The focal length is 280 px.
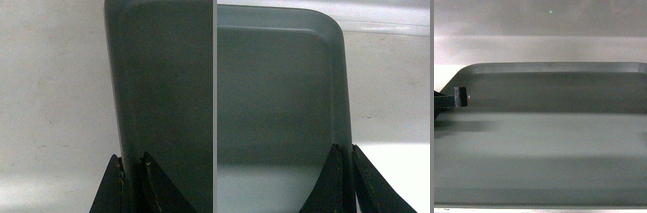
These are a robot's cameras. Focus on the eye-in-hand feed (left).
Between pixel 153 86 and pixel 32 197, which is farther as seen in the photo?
pixel 32 197

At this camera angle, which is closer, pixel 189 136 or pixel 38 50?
pixel 189 136

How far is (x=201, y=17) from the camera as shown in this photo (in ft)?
0.49

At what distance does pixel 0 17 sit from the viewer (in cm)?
24.8

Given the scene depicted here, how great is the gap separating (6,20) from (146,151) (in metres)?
0.20

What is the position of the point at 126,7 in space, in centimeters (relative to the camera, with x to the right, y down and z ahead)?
(1.1, -5.4, 14.9)

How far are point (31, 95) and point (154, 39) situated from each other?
0.348 ft

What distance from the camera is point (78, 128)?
0.625ft

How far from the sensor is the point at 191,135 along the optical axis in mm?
113

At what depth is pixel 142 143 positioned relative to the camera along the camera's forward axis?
11.0cm

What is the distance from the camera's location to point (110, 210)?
0.232 ft

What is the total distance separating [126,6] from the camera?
149mm

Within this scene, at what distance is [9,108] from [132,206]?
14.1 centimetres

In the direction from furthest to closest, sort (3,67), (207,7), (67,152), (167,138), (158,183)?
(3,67) > (67,152) > (207,7) > (167,138) > (158,183)

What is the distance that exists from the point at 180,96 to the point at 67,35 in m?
0.15

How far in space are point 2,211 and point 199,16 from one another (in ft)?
0.51

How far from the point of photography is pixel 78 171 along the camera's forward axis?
0.568 ft

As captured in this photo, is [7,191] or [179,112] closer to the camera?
[179,112]

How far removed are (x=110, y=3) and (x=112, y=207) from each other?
110 mm

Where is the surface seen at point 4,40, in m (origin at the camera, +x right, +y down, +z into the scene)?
(-0.087, -0.057, 0.233)

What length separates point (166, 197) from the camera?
0.07m

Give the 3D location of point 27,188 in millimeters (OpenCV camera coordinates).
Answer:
(-48, 49, 165)

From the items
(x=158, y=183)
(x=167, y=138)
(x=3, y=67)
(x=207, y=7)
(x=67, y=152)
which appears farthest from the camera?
(x=3, y=67)
